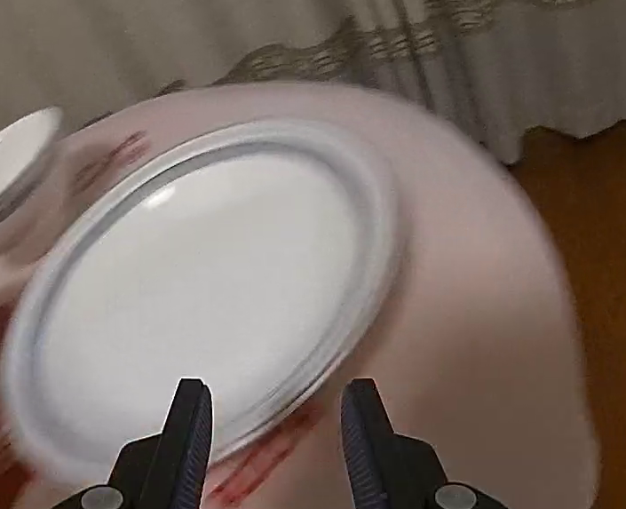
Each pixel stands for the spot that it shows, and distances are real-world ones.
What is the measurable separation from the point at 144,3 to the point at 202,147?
32.89 inches

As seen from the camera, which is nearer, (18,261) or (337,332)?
(337,332)

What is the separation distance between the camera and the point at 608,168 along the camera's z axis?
1080 millimetres

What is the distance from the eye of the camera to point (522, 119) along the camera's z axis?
1.109m

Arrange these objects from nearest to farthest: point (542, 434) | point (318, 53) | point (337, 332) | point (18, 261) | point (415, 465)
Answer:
1. point (415, 465)
2. point (542, 434)
3. point (337, 332)
4. point (18, 261)
5. point (318, 53)

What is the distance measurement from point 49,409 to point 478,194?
214 millimetres

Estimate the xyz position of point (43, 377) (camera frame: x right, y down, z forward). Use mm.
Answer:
(-129, 60, 238)

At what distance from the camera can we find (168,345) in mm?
234

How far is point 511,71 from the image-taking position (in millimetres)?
1027

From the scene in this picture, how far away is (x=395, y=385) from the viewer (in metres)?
0.183

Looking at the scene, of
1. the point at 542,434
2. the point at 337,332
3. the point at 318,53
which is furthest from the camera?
the point at 318,53

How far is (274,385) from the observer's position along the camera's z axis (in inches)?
7.70

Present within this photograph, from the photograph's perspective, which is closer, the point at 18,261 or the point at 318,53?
the point at 18,261

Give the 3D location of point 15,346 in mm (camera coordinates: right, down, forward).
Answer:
(-149, 47, 244)

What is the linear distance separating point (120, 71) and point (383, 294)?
1046 millimetres

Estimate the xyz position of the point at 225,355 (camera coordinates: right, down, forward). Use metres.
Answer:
(-0.035, 0.041, 0.219)

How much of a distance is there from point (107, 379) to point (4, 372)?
5.7 centimetres

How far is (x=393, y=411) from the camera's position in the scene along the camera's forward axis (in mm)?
177

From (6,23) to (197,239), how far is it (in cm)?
103.7

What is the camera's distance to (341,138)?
0.253 m

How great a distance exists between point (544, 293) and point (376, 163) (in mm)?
96

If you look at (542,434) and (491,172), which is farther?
(491,172)

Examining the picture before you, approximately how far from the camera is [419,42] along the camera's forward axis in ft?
3.072
